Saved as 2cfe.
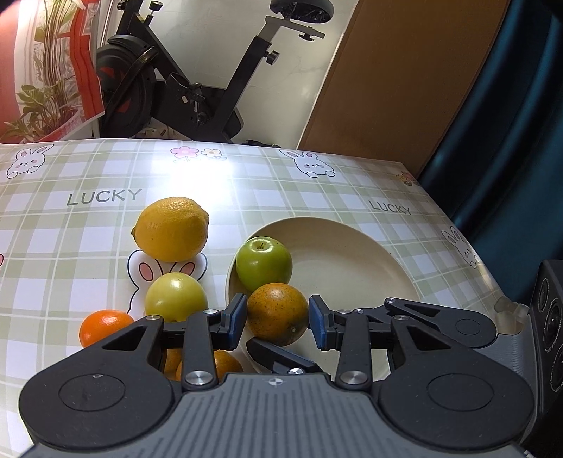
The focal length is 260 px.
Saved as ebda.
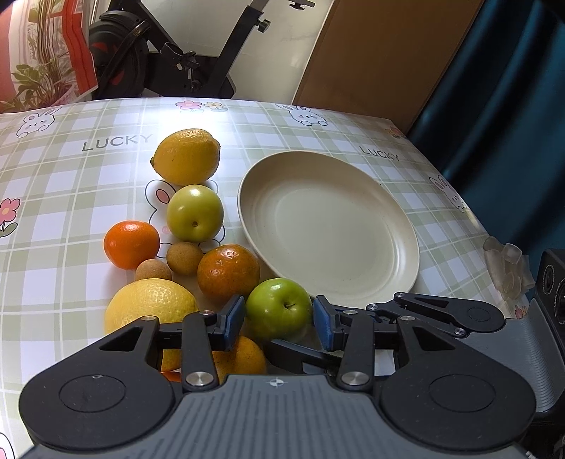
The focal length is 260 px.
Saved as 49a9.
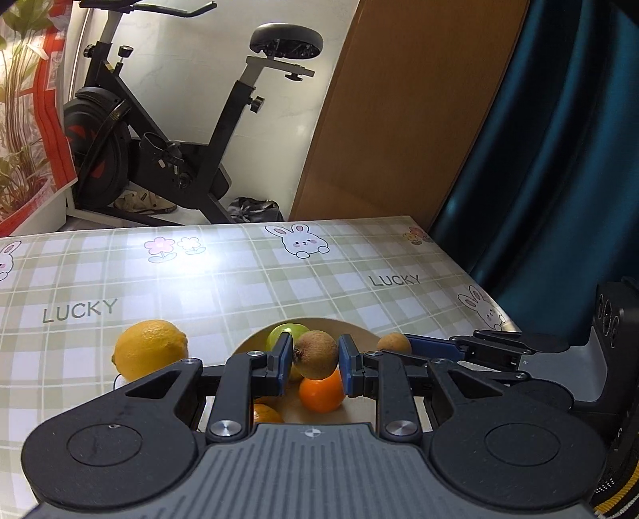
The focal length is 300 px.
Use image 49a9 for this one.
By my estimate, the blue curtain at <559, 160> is 37 cm from the camera.
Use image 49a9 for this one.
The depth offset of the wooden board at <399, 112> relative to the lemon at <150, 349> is 30 cm.
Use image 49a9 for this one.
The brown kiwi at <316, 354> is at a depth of 14 cm.
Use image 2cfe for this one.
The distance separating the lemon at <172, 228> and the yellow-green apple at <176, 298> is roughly 6 cm.
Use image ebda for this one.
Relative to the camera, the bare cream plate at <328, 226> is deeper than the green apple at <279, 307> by 12 cm.
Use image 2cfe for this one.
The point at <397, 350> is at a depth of 8 cm.
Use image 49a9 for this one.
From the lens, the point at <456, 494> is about 4 cm away.
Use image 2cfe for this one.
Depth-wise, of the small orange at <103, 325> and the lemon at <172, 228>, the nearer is the small orange.
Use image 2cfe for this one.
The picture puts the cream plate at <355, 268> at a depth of 27 cm.
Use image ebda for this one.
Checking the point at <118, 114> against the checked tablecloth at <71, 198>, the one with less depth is the checked tablecloth at <71, 198>.
